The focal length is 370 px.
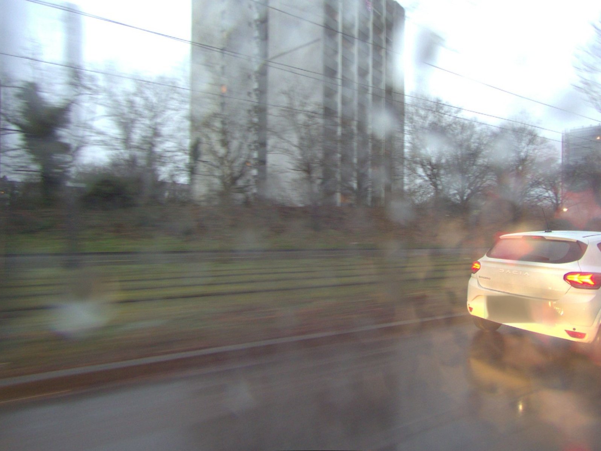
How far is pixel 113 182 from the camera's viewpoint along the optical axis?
82.1 feet

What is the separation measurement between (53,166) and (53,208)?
3.95 metres

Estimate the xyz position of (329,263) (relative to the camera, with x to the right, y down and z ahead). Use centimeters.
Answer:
(113, 137, 1394)

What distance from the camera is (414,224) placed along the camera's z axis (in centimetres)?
3451

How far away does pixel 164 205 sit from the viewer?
2696 cm

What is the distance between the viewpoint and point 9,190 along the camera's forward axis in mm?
23203

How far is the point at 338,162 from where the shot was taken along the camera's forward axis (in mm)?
27497

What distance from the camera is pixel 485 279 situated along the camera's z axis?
4.16 m

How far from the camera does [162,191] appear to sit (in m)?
29.7

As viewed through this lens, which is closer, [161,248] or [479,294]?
[479,294]

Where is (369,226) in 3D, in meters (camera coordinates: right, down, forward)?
(6.04, 0.07, 31.92)

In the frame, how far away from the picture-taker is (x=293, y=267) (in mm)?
12345

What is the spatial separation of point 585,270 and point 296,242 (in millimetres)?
22890

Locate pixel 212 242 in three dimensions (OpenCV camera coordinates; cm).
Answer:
(-554, 107, 2362)

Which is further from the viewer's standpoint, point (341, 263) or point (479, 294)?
point (341, 263)

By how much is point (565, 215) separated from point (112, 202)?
5572 cm

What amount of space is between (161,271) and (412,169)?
534 inches

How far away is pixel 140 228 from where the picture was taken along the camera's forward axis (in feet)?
77.5

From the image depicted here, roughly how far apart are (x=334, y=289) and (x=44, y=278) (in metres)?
7.28

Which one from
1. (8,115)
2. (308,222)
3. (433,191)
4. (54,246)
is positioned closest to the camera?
(54,246)

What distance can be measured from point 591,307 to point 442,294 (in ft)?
5.07

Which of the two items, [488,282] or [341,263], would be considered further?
[341,263]

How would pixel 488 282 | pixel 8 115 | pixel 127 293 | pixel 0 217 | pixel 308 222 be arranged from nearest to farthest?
pixel 488 282
pixel 127 293
pixel 0 217
pixel 8 115
pixel 308 222
